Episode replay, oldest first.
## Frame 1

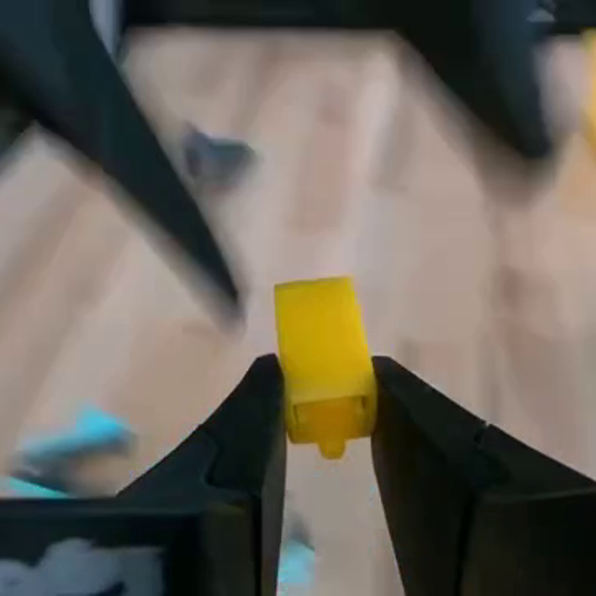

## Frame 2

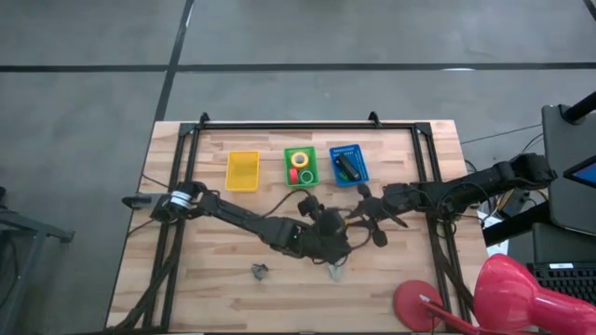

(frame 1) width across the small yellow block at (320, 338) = 16 mm
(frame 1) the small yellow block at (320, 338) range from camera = 104 mm
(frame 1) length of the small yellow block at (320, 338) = 36 mm
